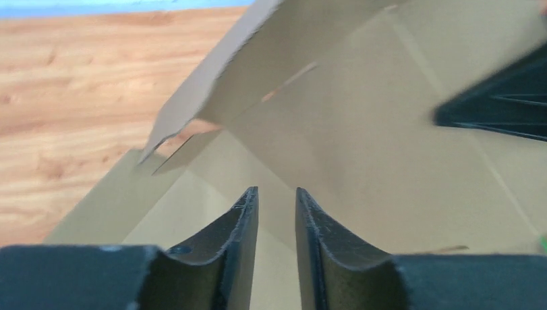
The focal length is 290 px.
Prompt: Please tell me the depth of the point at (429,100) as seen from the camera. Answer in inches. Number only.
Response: 7.7

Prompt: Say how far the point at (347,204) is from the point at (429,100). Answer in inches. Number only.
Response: 4.9

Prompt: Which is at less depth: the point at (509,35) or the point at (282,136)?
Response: point at (509,35)

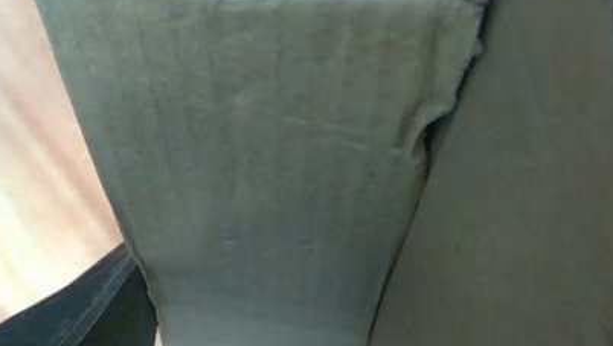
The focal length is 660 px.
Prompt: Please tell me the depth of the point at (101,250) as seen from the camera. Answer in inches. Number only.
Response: 11.4

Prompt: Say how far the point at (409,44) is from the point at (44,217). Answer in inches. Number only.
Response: 9.7

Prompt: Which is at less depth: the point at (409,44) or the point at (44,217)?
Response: point at (409,44)

